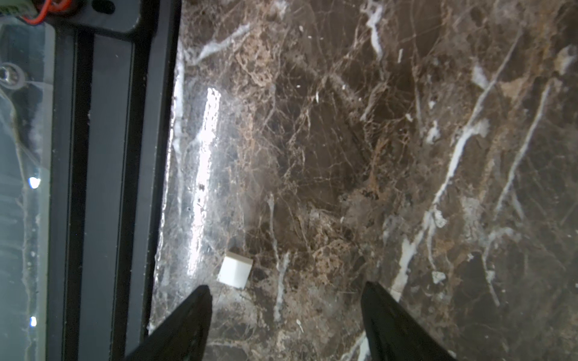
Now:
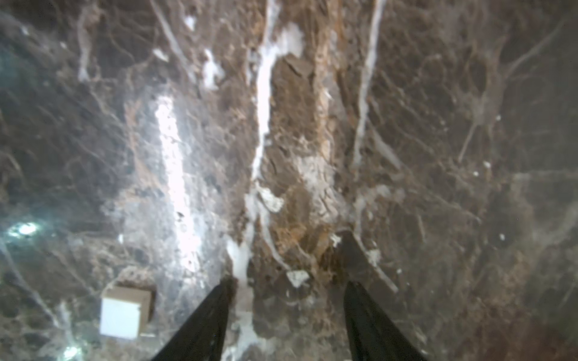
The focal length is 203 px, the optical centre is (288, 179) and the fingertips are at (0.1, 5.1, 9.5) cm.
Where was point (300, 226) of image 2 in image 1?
[451, 241]
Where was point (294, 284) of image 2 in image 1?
[434, 281]
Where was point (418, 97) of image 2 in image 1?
[545, 178]
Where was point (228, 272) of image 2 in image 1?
[397, 260]
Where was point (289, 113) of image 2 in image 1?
[468, 168]
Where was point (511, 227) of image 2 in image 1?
out of view
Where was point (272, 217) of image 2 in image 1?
[436, 231]
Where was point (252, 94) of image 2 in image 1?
[450, 152]
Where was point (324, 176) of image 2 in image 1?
[476, 212]
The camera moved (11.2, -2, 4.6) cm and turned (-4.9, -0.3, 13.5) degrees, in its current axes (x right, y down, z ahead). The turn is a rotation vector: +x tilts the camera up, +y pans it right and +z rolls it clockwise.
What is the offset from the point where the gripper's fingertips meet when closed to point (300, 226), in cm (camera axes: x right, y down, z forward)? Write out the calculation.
Same point in image 1: (451, 241)
Lens distortion: small
Corrected for the turn = (451, 241) rotated by (4.9, 0.3, -13.5) degrees = (458, 184)
Shift in x = 458 - 300 = 158 px
Pixels from centre = 458 - 288 = 170 px
Depth = (focal length · move right - pixels from centre · move ahead) / shift = (203 · 11.2 - 170 · 4.6) / 158 = (2273.6 - 782) / 158 = 1491.6 / 158 = 9.4 cm
Right of the camera = (x - centre x) · depth / focal length = (300 - 288) · 9.4 / 203 = 0.6 cm
Down from the camera = (y - centre y) · depth / focal length = (226 - 179) · 9.4 / 203 = 2.2 cm
Offset = (right, down, depth) - fingertips = (0.6, 2.2, 9.4) - (0.1, 5.1, 9.5) = (0.5, -2.9, -0.1) cm
Is that point where the fingertips would close? no
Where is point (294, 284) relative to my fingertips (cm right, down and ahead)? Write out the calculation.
Same point in image 1: (434, 281)
Lens distortion: small
Corrected for the turn = (434, 281) rotated by (4.9, 0.3, -13.5) degrees = (448, 225)
Shift in x = 448 - 294 = 154 px
Pixels from centre = 448 - 288 = 160 px
Depth = (focal length · move right - pixels from centre · move ahead) / shift = (203 · 11.2 - 160 · 4.6) / 154 = (2273.6 - 736) / 154 = 1537.6 / 154 = 10.0 cm
Right of the camera ≈ 0.3 cm
Down from the camera ≈ 4.8 cm
Offset = (right, down, depth) - fingertips = (0.3, 4.8, 10.0) - (0.1, 5.1, 9.5) = (0.2, -0.3, 0.5) cm
Is that point where the fingertips would close? yes
